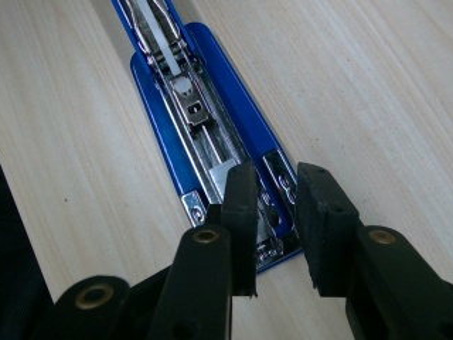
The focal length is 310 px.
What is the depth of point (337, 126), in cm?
16.1
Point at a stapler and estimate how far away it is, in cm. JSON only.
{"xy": [214, 135], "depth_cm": 14.1}
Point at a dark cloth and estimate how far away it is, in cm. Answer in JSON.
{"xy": [6, 299], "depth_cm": 20.0}
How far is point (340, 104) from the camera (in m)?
0.16
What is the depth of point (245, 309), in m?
0.15
